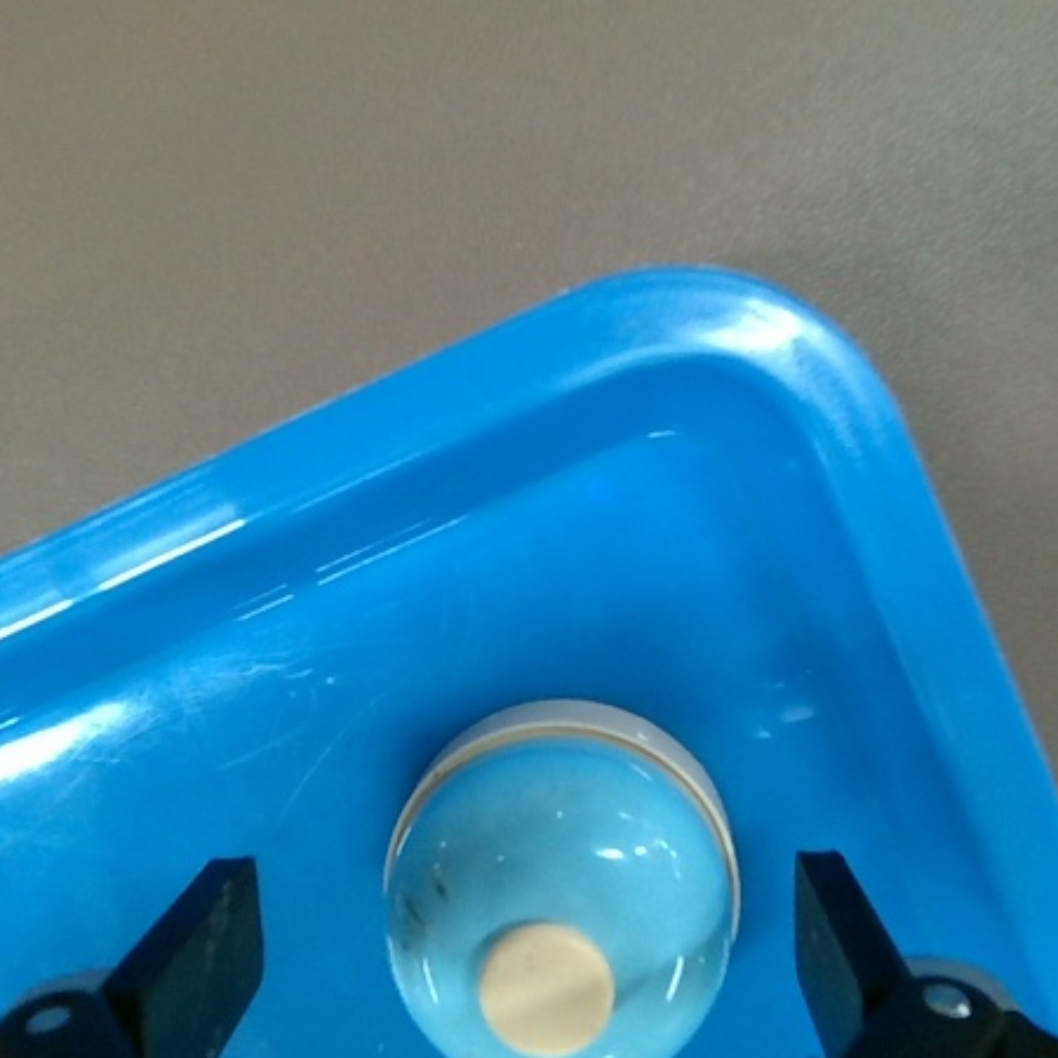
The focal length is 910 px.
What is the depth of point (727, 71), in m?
0.162
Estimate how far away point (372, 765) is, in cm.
17.4
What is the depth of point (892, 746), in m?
0.154
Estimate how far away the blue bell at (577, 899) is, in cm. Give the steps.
True size ≈ 5.8 cm
Edges: (386, 899), (739, 899)
Size in the image = 739 - 386 = 353 px
Depth = focal length × true size / size in the image = 910 × 5.8 / 353 = 15.0 cm
